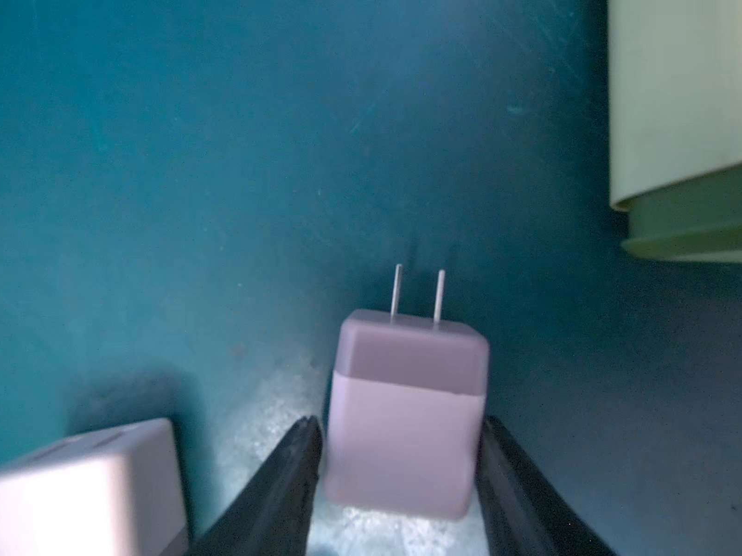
**Question:** Is the pink plug near (406, 458) less than 3 cm from where the fingers end? Write 1 for yes and 0 for no.
**Answer:** 1

